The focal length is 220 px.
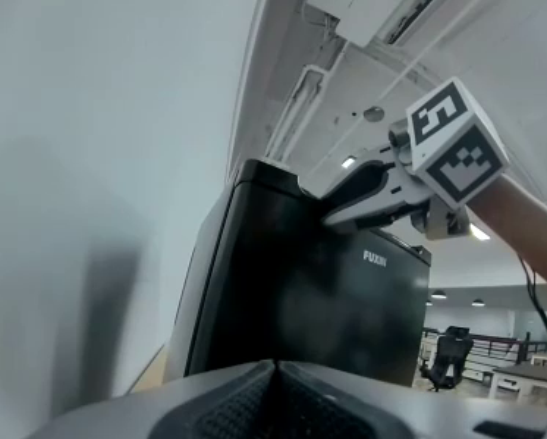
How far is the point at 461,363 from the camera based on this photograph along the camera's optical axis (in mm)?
2069

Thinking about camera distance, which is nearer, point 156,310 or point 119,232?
point 119,232

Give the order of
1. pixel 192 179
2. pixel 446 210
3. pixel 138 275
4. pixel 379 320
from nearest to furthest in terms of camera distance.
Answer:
pixel 446 210, pixel 379 320, pixel 138 275, pixel 192 179

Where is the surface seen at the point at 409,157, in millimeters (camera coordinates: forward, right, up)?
(184, 123, 59)

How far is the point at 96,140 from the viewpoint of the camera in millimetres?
220

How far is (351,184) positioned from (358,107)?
10.333 ft

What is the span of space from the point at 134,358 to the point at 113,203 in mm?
475

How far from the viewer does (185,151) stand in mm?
645

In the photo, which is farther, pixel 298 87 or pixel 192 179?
pixel 298 87

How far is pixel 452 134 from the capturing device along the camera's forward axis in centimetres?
12.8

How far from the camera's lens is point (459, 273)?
192.70 inches

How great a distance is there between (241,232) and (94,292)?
264 millimetres

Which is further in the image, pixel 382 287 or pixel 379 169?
pixel 382 287

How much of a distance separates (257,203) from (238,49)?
938 mm

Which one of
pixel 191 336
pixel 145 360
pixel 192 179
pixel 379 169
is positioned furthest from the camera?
pixel 192 179

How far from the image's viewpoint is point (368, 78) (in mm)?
2352

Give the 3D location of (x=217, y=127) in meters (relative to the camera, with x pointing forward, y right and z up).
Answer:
(1.060, -0.272, 0.460)

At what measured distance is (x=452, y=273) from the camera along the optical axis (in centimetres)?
505.0

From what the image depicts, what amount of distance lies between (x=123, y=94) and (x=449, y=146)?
356mm

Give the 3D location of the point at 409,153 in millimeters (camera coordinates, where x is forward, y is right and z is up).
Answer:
(186, 125, 64)

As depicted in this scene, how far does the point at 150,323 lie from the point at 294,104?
2.088 metres

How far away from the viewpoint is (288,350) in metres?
0.224

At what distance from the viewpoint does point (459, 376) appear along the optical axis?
2.008m
